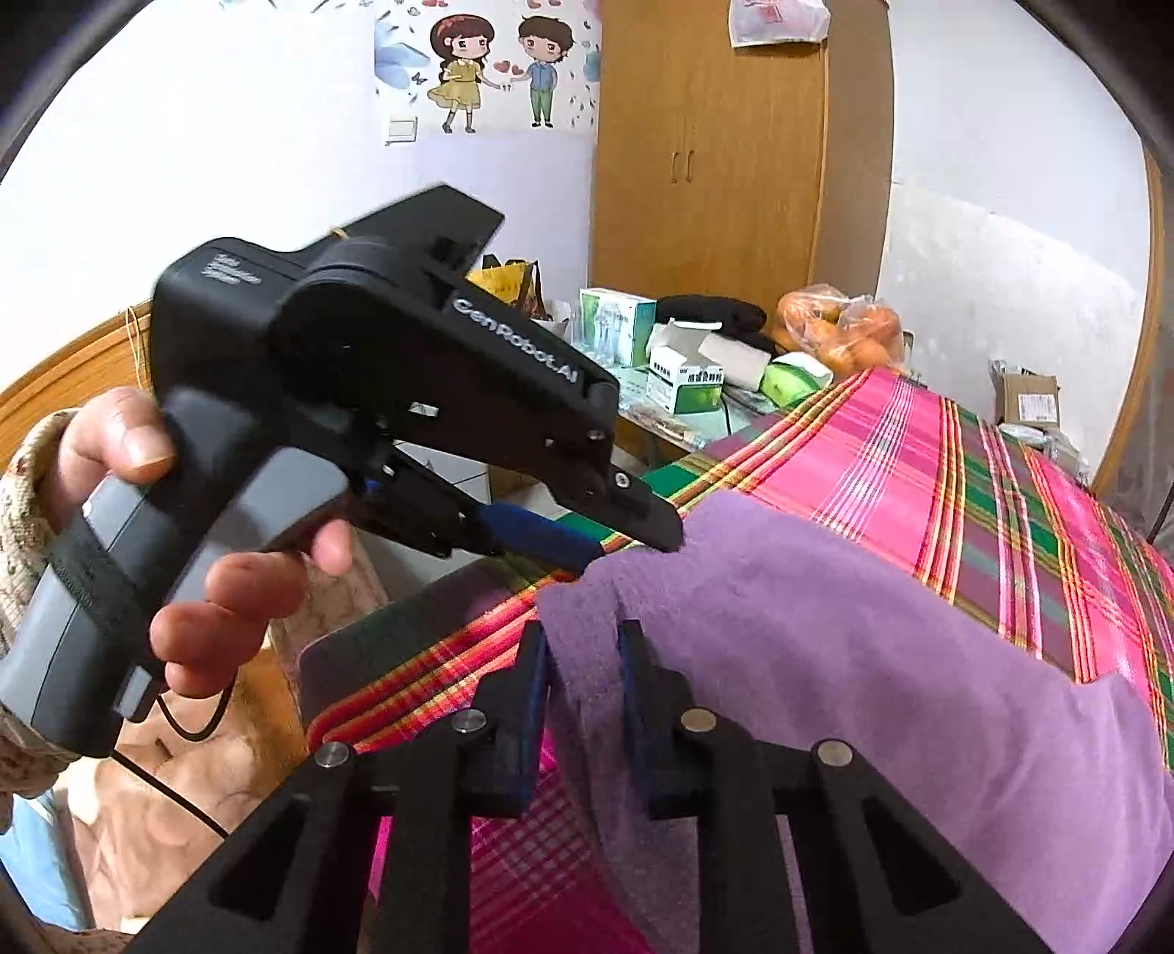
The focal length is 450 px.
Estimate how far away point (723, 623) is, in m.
0.147
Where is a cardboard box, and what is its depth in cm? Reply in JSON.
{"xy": [679, 385], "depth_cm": 59.9}
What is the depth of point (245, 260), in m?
0.071
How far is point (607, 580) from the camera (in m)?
0.144
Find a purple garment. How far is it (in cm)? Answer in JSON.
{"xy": [792, 630], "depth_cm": 14.5}
